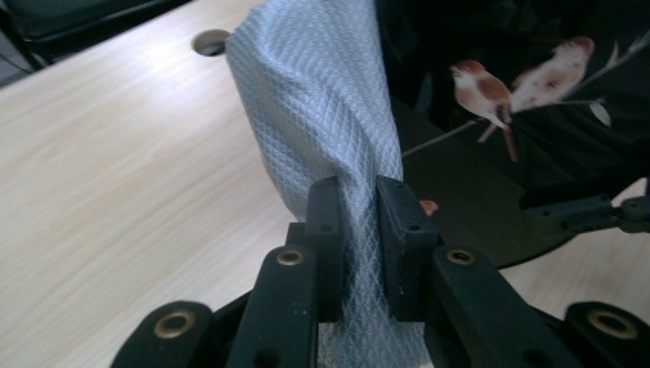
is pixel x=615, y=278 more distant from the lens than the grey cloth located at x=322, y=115 Yes.
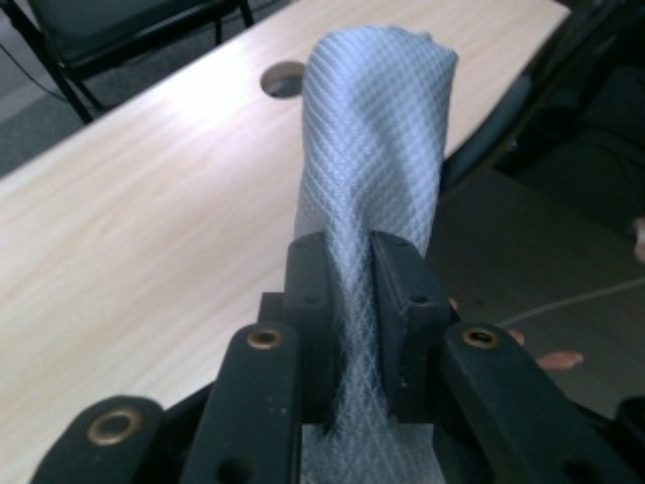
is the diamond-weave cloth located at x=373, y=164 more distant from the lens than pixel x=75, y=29 No.
